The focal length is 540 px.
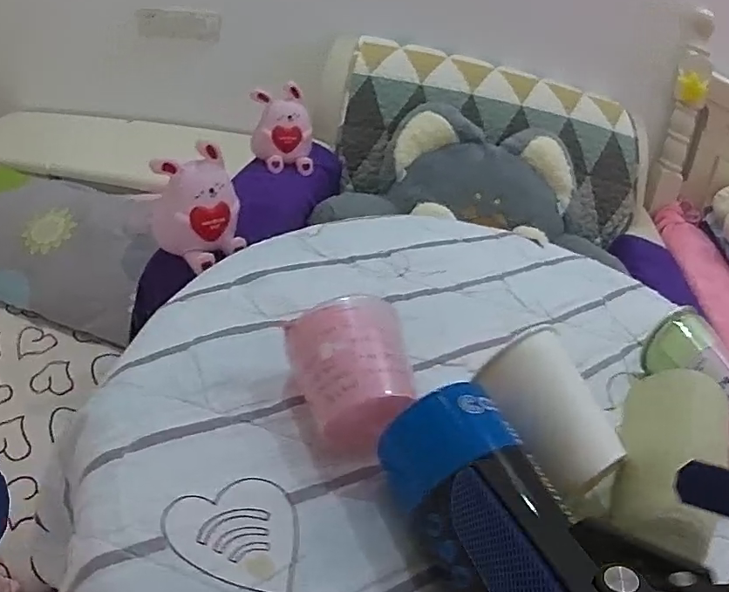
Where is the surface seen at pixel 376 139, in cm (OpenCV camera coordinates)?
(3.3, -32.0, 107.9)

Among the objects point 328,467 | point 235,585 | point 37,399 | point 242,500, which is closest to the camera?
point 235,585

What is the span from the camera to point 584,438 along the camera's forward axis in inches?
10.37

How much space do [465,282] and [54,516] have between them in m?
0.374

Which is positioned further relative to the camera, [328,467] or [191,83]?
[191,83]

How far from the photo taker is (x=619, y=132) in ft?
3.443

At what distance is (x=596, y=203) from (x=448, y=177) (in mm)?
349

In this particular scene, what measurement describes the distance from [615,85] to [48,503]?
1338 mm

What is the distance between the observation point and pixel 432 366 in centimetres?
35.8

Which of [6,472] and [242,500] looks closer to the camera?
[242,500]

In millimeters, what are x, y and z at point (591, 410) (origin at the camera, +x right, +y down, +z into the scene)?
(128, 60, 273)

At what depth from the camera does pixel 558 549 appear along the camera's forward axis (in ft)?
0.272

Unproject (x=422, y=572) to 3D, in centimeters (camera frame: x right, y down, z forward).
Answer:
(3.4, 12.8, 23.1)

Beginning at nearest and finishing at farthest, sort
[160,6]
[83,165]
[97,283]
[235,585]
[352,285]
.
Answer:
1. [235,585]
2. [352,285]
3. [97,283]
4. [83,165]
5. [160,6]

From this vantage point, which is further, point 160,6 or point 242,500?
point 160,6

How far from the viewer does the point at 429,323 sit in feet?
1.306

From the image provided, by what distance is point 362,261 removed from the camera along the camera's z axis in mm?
452

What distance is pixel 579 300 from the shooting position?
471 mm

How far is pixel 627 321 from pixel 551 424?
24.1 cm

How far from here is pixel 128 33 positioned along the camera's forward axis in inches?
49.57

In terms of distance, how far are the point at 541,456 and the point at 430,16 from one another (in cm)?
113.3

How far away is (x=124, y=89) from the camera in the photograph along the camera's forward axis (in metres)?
1.355

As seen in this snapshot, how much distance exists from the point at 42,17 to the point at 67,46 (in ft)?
0.457
